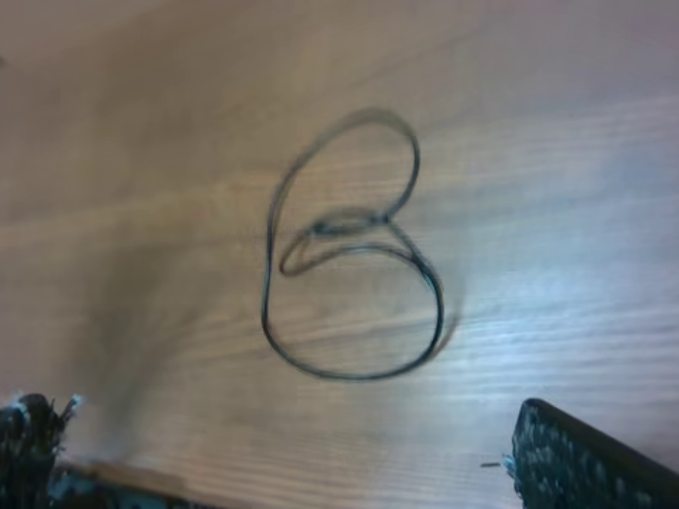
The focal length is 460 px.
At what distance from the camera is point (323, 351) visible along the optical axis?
0.457 meters

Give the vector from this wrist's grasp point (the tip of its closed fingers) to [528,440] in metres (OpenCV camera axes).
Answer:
(0.047, 0.003, 0.000)

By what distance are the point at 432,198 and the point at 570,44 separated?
176mm

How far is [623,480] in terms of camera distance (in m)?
0.070

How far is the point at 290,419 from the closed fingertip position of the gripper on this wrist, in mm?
387

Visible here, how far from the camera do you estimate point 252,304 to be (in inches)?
19.80

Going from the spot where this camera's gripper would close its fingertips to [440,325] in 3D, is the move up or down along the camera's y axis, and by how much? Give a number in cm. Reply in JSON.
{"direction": "down", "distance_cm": 2.9}

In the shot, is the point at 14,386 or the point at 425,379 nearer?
the point at 425,379

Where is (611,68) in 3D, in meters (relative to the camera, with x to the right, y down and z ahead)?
(0.225, -0.155, 0.403)

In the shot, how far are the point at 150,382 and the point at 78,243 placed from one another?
0.266m

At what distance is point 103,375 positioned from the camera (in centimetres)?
58.0

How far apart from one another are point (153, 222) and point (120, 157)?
0.141 m

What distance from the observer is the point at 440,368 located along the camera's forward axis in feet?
1.340

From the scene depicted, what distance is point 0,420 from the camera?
0.072m

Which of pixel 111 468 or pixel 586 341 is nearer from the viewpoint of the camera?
pixel 586 341

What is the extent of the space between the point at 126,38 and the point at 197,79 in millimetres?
212

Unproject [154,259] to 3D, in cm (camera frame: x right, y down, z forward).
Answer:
(-24.3, 0.7, 58.3)

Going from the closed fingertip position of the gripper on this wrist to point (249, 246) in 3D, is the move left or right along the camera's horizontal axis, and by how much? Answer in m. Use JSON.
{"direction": "left", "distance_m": 0.094}

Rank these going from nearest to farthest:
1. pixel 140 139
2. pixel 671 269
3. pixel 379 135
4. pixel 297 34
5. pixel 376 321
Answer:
pixel 671 269
pixel 376 321
pixel 379 135
pixel 297 34
pixel 140 139

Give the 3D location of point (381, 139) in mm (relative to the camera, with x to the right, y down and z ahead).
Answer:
(42, -119, 479)

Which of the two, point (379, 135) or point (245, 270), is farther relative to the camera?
point (245, 270)

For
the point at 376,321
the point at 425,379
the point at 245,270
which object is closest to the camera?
the point at 425,379

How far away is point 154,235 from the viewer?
59.3 cm

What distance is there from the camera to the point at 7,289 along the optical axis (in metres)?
0.721

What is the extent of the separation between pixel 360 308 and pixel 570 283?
7.06 inches

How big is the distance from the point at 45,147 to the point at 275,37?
0.479 meters

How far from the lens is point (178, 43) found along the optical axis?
65.3 cm
